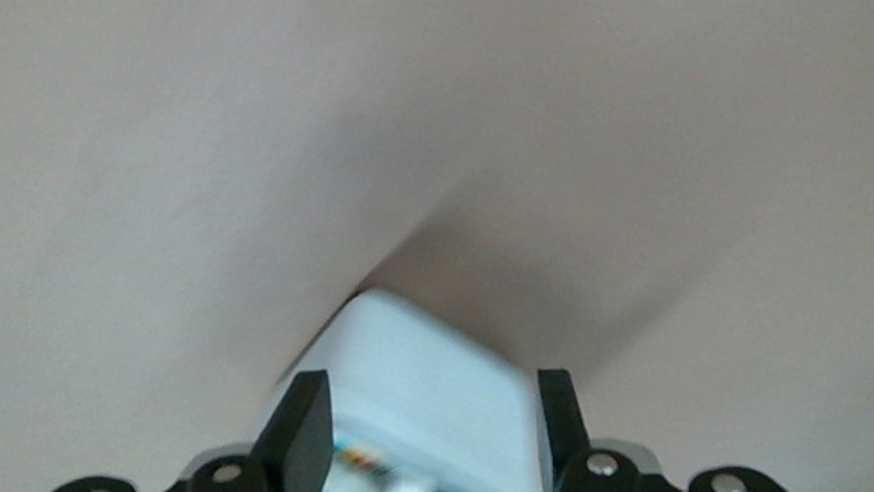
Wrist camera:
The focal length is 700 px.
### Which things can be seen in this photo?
Black gripper fingers, a white rounded-corner object, a plain pale surface

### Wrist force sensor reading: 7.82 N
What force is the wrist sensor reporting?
The wrist force sensor reads 7.82 N.

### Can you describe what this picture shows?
A black two-fingered gripper is in front of a blurry white object with rounded corners, which casts a soft shadow on a plain greyish surface.

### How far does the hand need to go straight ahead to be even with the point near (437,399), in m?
0.239 meters in the pointing direction.

